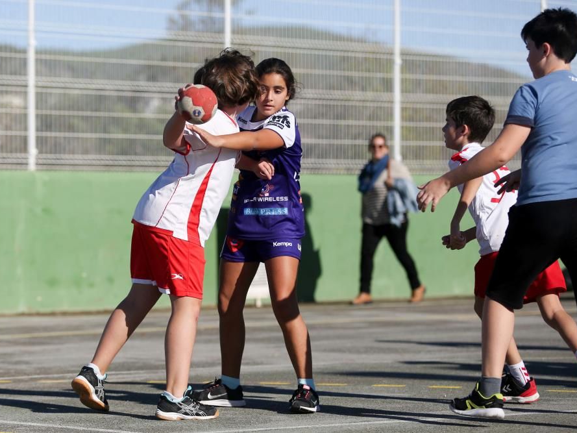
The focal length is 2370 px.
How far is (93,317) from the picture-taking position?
25855 mm

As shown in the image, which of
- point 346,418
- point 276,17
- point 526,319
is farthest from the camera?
point 276,17

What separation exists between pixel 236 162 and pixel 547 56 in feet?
7.51

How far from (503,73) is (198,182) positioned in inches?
824

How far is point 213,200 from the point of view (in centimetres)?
1205

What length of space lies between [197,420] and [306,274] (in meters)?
17.9

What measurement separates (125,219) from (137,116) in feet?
4.17

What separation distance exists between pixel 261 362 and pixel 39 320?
796cm

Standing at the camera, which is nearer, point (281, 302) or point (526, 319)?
point (281, 302)

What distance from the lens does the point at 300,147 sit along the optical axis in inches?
502

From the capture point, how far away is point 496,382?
10885 mm

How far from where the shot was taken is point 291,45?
97.9 feet

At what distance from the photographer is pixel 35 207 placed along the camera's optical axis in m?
26.8

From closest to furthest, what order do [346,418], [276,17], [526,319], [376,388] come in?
[346,418] → [376,388] → [526,319] → [276,17]

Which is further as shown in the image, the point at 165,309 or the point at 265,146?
the point at 165,309

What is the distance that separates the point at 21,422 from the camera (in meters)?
11.7

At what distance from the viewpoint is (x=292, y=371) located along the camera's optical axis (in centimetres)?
1648

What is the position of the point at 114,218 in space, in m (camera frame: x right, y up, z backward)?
(-2.03, -0.02, -27.61)

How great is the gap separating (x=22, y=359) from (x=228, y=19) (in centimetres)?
1144

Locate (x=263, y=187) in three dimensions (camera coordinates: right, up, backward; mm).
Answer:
(-135, 152, -12601)

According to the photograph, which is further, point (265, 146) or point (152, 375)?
point (152, 375)

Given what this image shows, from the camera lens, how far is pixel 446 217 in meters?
31.4

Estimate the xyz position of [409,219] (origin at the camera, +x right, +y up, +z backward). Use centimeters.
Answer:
(158, -4, -3102)
